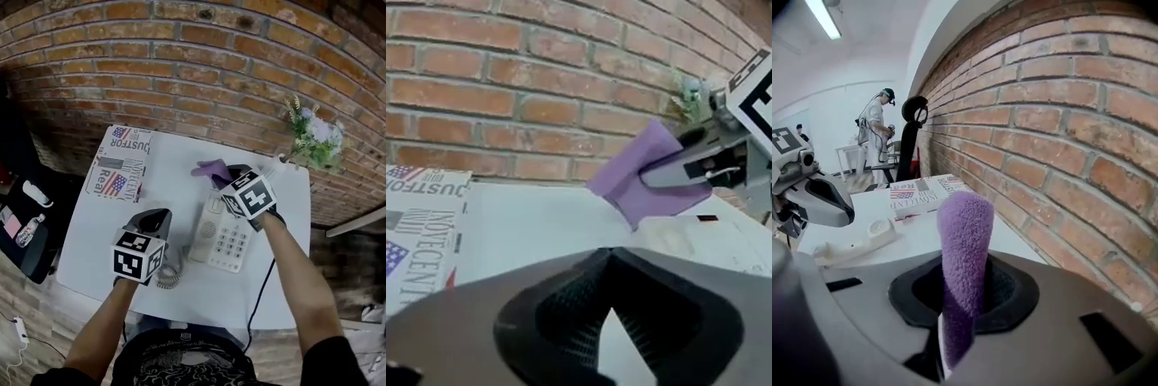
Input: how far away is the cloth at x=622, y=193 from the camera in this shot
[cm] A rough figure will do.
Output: 25cm
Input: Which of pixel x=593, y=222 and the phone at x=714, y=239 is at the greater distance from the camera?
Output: Pixel x=593, y=222
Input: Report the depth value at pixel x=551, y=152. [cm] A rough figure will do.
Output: 41cm
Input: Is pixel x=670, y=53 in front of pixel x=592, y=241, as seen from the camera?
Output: No
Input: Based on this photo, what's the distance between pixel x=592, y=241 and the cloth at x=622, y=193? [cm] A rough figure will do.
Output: 10cm
